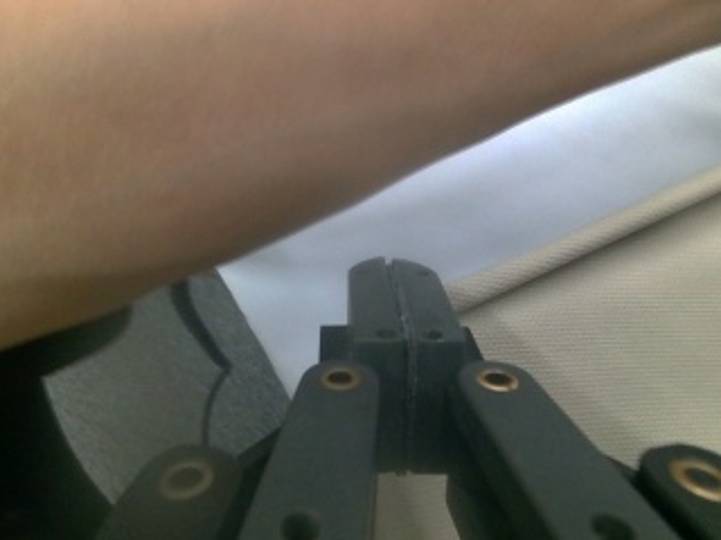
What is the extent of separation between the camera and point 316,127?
9.3 centimetres

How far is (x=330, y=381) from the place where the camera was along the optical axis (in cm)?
7.1

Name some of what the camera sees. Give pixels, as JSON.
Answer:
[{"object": "fabric", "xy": [654, 338]}]

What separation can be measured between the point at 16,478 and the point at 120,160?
0.235 meters

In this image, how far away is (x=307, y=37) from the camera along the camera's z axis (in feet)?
0.284

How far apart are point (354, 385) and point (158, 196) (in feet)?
0.170

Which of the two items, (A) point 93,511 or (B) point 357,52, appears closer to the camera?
(B) point 357,52

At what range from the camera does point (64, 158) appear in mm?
83

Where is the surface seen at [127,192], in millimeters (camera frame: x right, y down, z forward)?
(-42, -14, 87)

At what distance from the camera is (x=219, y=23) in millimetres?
83

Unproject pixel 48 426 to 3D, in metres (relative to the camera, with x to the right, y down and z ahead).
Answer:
(-0.157, 0.079, 0.240)

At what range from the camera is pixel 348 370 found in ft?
0.238

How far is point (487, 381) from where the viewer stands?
0.073 meters

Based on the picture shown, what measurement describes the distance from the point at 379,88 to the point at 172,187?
43mm

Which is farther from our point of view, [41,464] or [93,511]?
[93,511]

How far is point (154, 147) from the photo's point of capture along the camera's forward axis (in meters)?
0.086
